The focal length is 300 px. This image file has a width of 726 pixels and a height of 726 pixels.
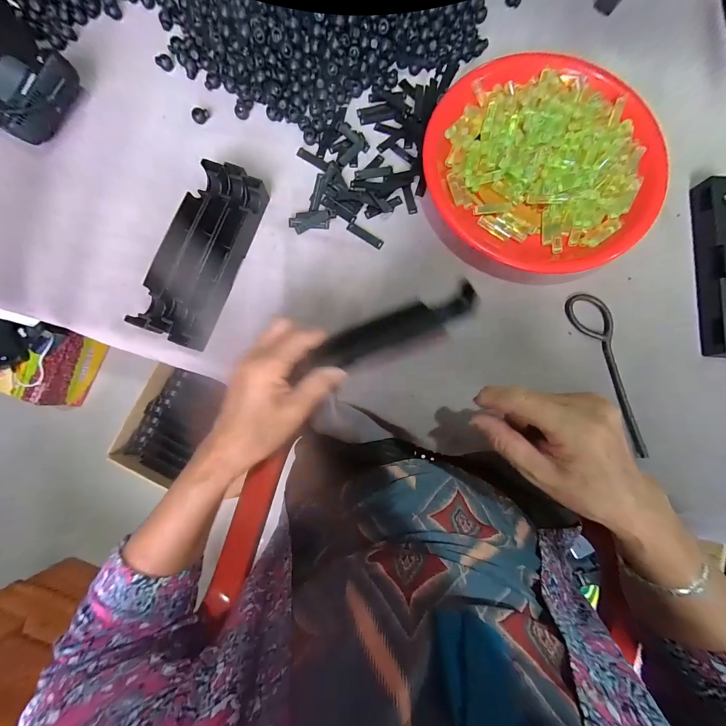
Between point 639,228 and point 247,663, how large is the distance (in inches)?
20.49

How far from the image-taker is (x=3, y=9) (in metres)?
0.374

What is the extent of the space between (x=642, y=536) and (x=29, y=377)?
1.174 meters

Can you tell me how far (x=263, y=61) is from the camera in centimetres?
35.9

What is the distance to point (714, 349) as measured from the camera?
0.320 meters

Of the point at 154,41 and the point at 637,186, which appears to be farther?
the point at 154,41

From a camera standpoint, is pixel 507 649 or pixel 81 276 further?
pixel 81 276

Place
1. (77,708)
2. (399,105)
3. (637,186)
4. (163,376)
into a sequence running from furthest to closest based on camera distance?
(163,376) → (399,105) → (637,186) → (77,708)

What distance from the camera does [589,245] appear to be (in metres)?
0.336

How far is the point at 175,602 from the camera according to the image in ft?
0.853

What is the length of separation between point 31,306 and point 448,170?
0.503m

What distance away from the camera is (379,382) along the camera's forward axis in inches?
12.62

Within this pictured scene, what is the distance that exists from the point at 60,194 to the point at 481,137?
1.638ft

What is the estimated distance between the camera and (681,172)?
0.370 meters

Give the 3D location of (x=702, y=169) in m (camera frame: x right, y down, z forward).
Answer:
(0.401, -0.229, 0.361)

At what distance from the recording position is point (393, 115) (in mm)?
370

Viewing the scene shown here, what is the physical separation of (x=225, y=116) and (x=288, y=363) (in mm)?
352

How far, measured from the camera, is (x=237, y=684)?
190mm

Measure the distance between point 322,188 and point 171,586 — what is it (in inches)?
16.36

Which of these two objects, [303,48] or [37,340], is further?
[37,340]

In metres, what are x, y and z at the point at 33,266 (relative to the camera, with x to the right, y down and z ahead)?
(-0.380, -0.111, 0.351)

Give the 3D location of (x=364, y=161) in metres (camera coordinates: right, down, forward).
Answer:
(0.002, -0.240, 0.364)

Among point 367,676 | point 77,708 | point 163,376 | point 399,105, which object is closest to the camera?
point 367,676
